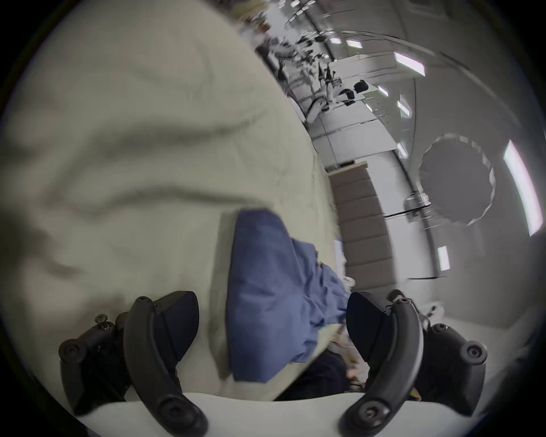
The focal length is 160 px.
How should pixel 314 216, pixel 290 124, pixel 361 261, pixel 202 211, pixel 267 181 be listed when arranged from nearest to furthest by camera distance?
pixel 202 211, pixel 267 181, pixel 314 216, pixel 290 124, pixel 361 261

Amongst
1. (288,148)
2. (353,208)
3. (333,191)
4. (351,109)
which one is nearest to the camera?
(288,148)

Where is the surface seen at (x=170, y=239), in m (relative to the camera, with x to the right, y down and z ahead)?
(-0.072, 0.014, 0.098)

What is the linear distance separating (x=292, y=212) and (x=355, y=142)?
3.187m

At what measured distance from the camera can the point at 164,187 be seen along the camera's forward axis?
100 mm

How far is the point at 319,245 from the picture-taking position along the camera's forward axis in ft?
1.542

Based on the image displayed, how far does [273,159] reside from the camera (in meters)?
0.301

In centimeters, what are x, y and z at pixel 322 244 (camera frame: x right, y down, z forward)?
(16.2, 8.4, 51.3)

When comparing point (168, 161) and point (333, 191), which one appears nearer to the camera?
point (168, 161)

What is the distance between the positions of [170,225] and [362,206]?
3.989 feet

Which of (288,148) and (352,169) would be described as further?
(352,169)

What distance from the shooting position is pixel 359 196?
111.4 cm

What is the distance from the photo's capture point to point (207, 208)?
13.5 cm

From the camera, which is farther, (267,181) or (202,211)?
(267,181)

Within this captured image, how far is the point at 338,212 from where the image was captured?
115.5 centimetres

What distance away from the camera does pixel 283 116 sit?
502mm

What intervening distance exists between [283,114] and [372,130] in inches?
125.14

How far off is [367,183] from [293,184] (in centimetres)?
104.1

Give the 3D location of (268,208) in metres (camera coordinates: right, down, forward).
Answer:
(-0.007, -0.015, 0.233)

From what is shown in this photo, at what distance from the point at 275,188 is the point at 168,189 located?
19.3cm

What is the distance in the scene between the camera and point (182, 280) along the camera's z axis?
0.098 m

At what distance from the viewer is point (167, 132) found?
0.344 ft

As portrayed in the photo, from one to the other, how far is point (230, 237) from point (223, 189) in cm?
4.9
